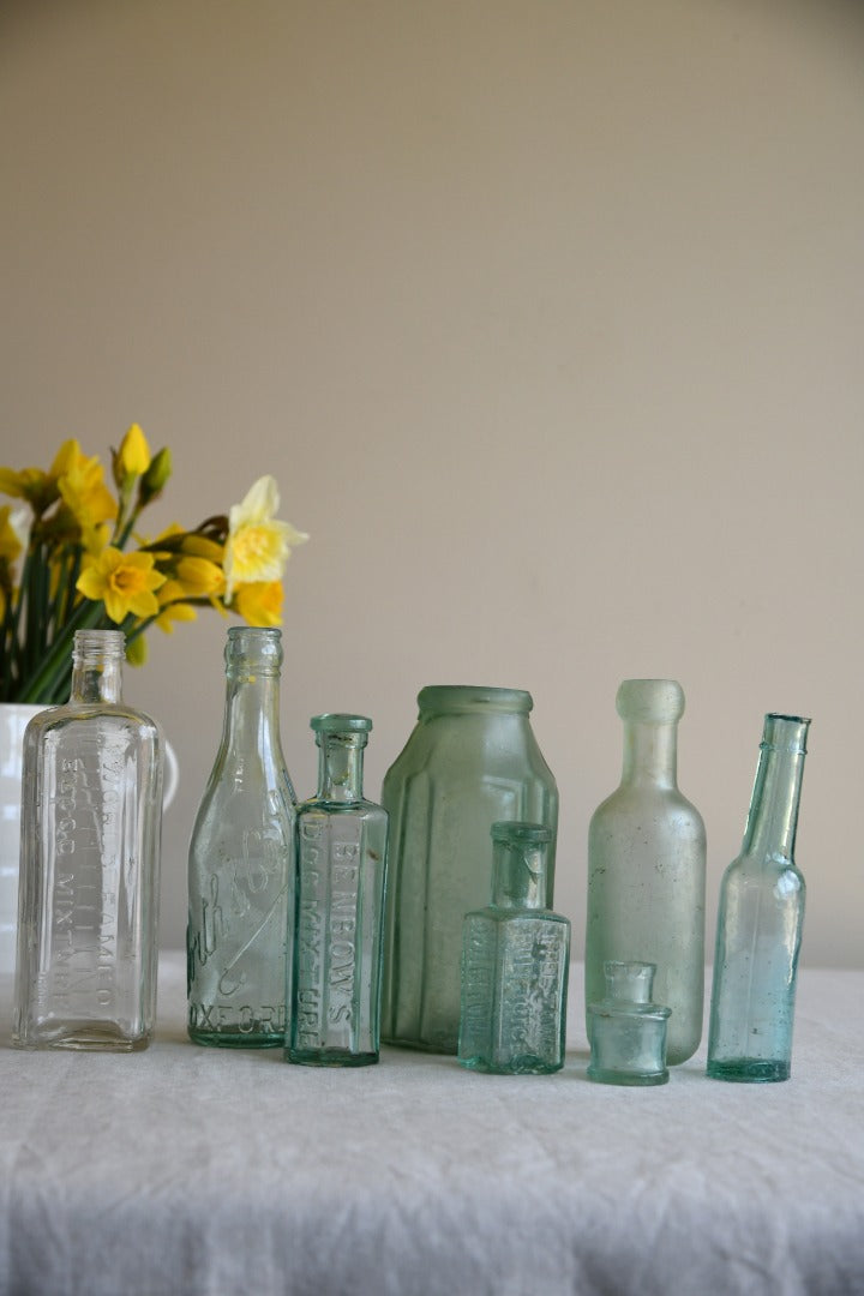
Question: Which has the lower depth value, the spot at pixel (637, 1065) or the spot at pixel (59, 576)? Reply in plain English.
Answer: The spot at pixel (637, 1065), I think.

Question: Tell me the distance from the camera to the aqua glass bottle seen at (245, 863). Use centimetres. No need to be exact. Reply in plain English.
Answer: Approximately 96 cm.

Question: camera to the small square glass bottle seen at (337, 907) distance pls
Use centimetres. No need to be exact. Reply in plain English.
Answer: Depth: 90 cm.

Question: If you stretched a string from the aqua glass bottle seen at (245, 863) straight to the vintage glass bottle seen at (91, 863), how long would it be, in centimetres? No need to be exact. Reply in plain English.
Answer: About 7 cm.

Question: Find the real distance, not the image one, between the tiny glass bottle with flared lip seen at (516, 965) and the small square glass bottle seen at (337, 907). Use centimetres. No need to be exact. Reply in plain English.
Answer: About 8 cm, straight-line.

